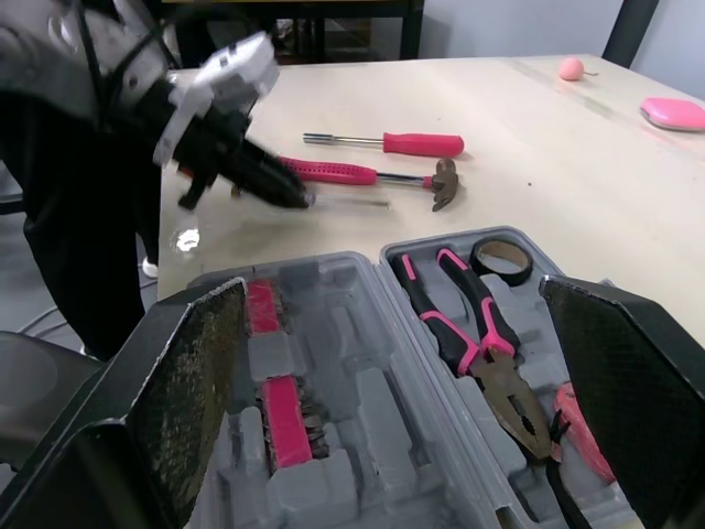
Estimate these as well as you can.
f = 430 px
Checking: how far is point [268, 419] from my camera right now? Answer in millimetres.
210
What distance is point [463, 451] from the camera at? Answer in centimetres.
20.0
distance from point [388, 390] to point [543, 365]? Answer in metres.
0.092
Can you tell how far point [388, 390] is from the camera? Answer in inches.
8.9
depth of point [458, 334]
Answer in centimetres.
24.9
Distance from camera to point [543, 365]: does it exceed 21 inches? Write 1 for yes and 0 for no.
0
